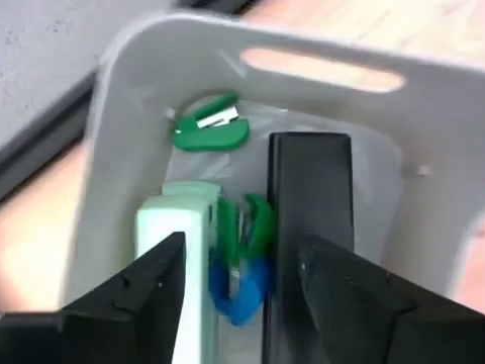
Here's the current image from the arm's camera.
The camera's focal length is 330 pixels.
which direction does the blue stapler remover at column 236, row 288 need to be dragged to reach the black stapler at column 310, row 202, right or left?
right
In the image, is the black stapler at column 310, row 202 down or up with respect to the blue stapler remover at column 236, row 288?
up
